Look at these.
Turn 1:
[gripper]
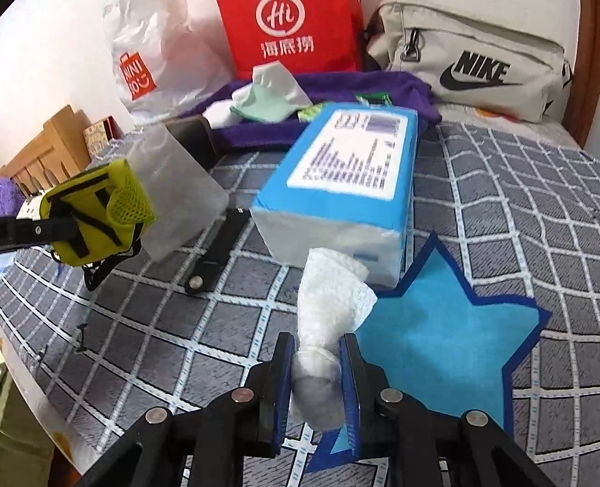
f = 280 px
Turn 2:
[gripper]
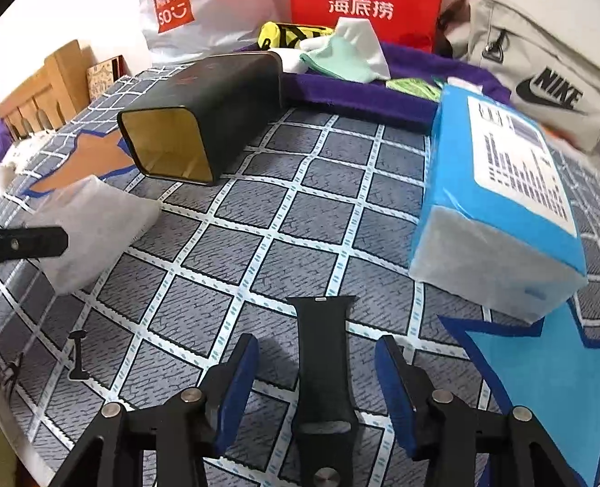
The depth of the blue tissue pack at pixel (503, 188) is 3.9 inches.
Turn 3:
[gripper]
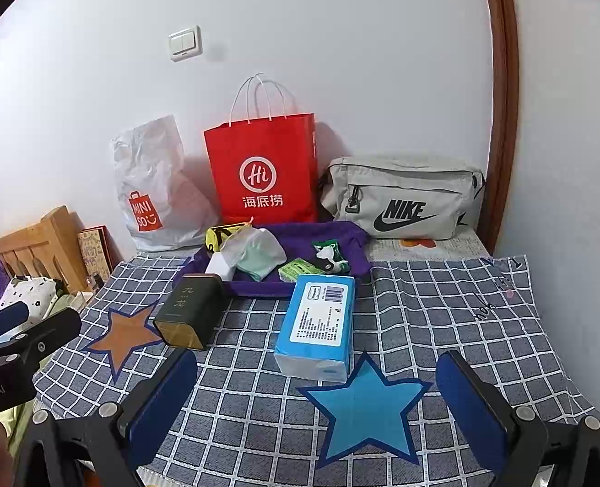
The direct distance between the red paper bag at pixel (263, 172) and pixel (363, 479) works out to 22.9 inches.
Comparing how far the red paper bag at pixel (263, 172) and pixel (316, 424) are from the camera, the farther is the red paper bag at pixel (263, 172).
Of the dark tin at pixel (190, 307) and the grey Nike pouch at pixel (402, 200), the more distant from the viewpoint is the grey Nike pouch.
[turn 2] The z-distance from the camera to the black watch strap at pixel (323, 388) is 4.2 inches.
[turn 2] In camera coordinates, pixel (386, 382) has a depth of 3.6 inches.
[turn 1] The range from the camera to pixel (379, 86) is 15.2 inches.
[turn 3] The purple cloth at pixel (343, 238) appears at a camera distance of 23.7 inches.
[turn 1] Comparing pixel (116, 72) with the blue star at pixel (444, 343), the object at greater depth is pixel (116, 72).
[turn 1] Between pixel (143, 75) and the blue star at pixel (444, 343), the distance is 23.2 inches.
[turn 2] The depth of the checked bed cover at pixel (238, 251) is 5.9 inches.
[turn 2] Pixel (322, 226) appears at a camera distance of 6.3 inches.
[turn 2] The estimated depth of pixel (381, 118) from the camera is 9.0 inches.
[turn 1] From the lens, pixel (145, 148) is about 7.7 inches away.
